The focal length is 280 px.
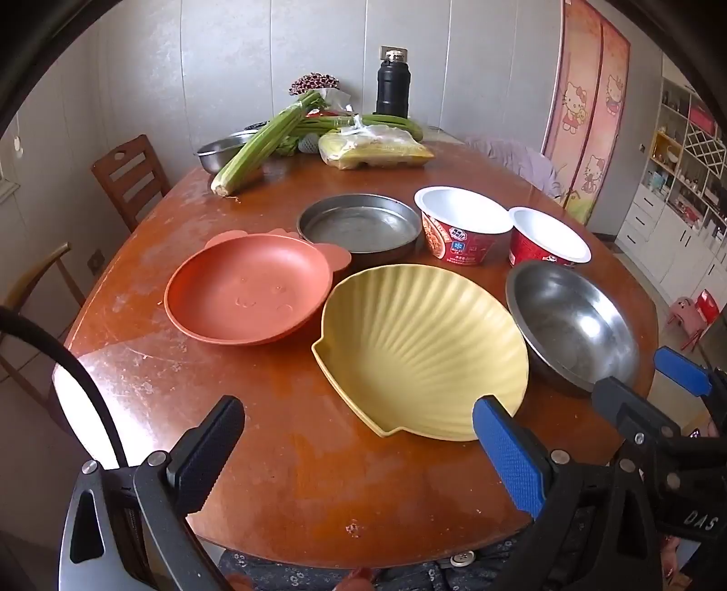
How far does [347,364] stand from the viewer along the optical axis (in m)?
0.186

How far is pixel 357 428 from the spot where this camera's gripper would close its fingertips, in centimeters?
4.9

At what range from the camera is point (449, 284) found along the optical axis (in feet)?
0.736

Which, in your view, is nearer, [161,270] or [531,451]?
[531,451]

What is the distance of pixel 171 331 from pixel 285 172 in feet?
1.291

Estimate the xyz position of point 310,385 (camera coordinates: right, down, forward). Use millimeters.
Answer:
(-34, 46, 185)

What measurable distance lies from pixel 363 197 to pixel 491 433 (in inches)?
12.71

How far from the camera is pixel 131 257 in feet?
0.982

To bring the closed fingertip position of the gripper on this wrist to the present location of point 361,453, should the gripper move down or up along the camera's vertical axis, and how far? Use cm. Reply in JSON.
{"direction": "down", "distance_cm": 4.6}

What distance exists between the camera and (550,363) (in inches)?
5.72

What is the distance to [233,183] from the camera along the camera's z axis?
0.391 metres

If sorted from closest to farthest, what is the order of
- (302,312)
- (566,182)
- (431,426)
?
1. (431,426)
2. (302,312)
3. (566,182)

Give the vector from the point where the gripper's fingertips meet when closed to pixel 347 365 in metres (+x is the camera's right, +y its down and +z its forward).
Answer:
(-0.008, -0.003, 0.055)

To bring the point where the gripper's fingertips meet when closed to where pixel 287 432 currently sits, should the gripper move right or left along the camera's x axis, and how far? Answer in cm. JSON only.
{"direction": "left", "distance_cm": 4.6}

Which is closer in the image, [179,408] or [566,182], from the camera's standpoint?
[179,408]

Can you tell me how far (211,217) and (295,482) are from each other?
1.225 ft

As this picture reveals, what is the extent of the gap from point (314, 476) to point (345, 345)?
91mm

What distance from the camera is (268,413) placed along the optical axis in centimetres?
16.9

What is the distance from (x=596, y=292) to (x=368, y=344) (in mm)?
230

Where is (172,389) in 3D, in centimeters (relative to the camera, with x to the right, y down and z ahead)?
(-14.4, 5.5, 17.4)

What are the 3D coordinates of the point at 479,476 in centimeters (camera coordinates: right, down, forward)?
(7.3, 9.7, 14.1)

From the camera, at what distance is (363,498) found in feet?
0.442

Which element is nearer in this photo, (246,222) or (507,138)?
(246,222)

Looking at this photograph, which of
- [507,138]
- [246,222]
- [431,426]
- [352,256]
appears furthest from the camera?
[507,138]

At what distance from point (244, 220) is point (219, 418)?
32.4 centimetres

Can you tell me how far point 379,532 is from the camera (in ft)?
0.396

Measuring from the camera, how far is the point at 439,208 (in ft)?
0.993
